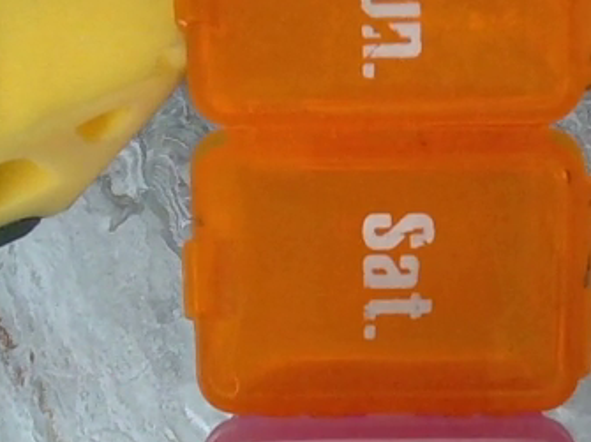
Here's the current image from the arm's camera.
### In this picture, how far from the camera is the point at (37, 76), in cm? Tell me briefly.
The point at (37, 76) sits 7.4 cm from the camera.

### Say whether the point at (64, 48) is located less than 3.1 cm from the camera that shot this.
no

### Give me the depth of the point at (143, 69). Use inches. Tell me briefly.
In camera coordinates, the point at (143, 69) has a depth of 2.9 in.

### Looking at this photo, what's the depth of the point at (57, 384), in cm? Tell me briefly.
From the viewpoint of this photo, the point at (57, 384) is 28.1 cm away.

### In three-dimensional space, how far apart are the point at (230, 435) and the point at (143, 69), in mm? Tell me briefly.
Straight-line distance, the point at (230, 435) to the point at (143, 69): 38 mm.

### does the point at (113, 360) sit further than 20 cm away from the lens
yes

